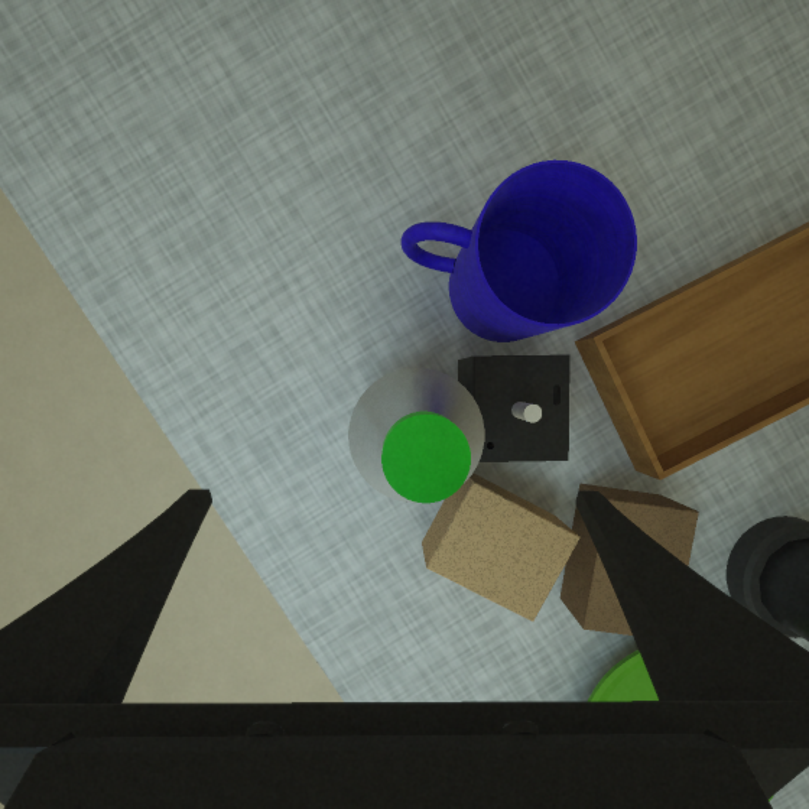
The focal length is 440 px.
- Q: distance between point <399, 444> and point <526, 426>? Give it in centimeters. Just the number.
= 14.8
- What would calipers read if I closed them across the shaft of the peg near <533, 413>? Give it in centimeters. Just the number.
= 1.0
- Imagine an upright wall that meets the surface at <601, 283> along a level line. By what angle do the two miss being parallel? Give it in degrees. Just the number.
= 0
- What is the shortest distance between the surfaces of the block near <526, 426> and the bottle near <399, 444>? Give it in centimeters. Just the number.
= 0.7
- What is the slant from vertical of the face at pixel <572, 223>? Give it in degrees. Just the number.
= 0
